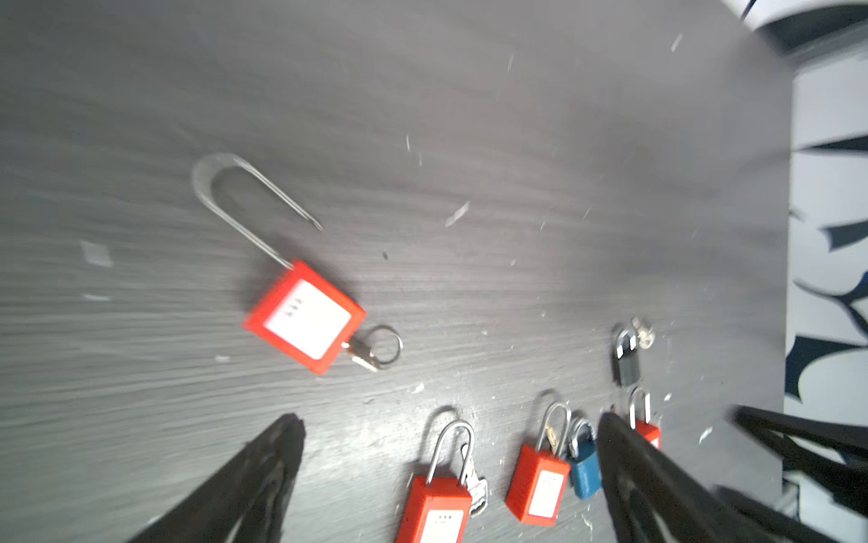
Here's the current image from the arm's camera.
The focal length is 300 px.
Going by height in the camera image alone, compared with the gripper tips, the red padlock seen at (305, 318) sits higher.
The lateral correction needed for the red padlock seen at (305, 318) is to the left.
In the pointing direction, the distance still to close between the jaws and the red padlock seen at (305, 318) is 6.9 cm.
